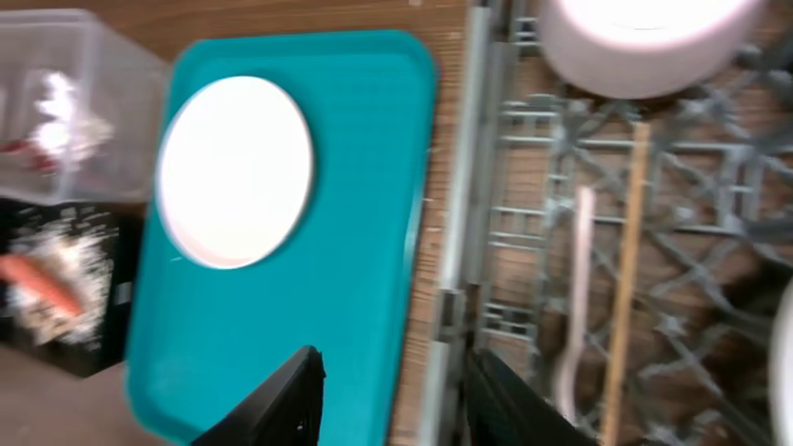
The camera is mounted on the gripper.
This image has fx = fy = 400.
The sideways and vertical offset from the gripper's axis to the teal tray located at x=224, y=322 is 171 millimeters left and 188 millimeters down.
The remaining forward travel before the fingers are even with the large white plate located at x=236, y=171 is 317 millimeters.
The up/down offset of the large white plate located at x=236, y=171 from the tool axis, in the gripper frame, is 51 millimeters down.
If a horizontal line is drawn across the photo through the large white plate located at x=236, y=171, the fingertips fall below it.
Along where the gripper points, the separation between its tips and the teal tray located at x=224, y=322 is 251 millimeters.
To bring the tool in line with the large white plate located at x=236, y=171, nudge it left.
